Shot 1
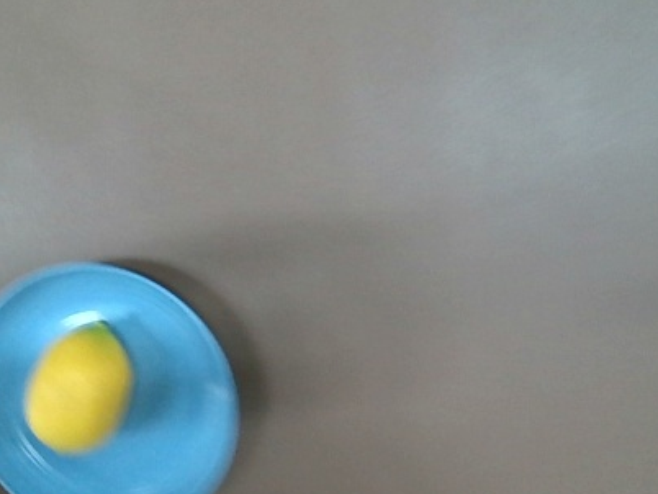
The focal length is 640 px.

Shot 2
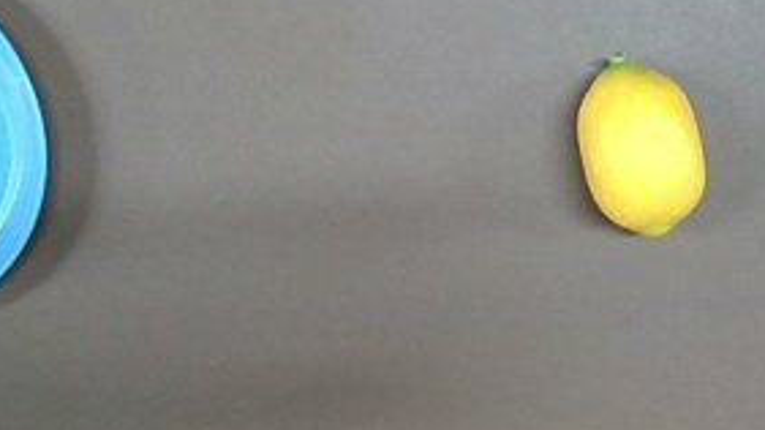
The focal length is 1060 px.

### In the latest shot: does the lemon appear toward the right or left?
right

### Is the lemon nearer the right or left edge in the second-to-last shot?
left

